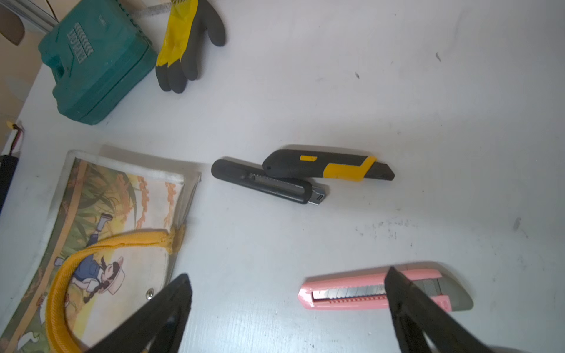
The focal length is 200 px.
[INFO] forward gap from the jaw tips along the approach axis to the black-and-yellow knife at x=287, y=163: 0.16 meters
